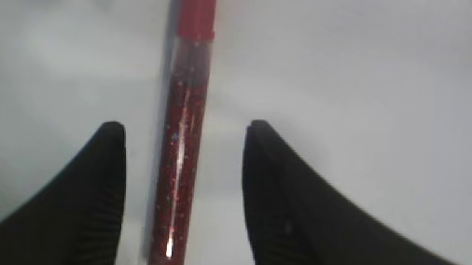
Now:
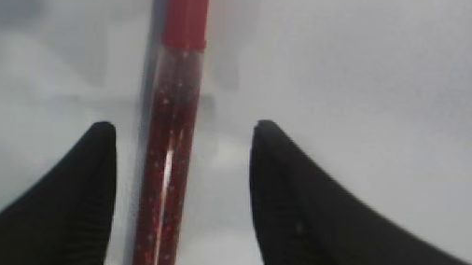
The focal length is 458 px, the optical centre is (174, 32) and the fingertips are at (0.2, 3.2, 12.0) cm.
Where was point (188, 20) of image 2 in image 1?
[199, 15]
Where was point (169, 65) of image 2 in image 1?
[183, 53]
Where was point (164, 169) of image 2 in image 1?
[179, 142]
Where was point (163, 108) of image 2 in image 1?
[178, 89]
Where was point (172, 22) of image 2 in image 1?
[185, 16]
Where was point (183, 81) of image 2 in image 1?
[195, 67]
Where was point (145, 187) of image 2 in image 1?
[163, 155]
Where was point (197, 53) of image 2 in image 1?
[207, 42]
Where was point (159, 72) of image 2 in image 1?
[174, 58]
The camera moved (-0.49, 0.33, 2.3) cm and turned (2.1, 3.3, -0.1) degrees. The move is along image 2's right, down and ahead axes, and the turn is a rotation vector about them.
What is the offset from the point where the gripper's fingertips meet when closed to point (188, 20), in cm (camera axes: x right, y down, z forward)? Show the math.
Same point in image 1: (199, 15)
Lens distortion: small, but the shift is too small to rely on once the turn is undone
Depth: about 13.6 cm
Right of the camera = (x - centre x) * depth / focal length = (188 - 174) * 13.6 / 458 = 0.4 cm
Down from the camera = (y - centre y) * depth / focal length = (20 - 32) * 13.6 / 458 = -0.4 cm
Offset = (right, down, depth) - fingertips = (0.4, -0.4, 13.6) - (0.2, 3.2, 12.0) = (0.2, -3.6, 1.6) cm
Between the fingers? no
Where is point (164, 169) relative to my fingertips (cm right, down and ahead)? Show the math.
Same point in image 1: (179, 142)
Lens distortion: small
Without the rotation = (179, 142) rotated by (-2.1, -3.3, 0.1) degrees = (152, 160)
Disparity in x = 152 - 164 = -12 px
Pixels from centre = 152 - 174 = -22 px
Depth = (focal length * move right - pixels from centre * move ahead) / disparity = (458 * (-0.49) - (-22) * 2.3) / (-12) = (-224.42 - (-50.6)) / (-12) = -173.82 / (-12) = 14.5 cm
Right of the camera = (x - centre x) * depth / focal length = (164 - 174) * 14.5 / 458 = -0.3 cm
Down from the camera = (y - centre y) * depth / focal length = (169 - 32) * 14.5 / 458 = 4.3 cm
Offset = (right, down, depth) - fingertips = (-0.3, 4.3, 14.5) - (0.2, 3.2, 12.0) = (-0.5, 1.1, 2.5) cm
Between the fingers? no
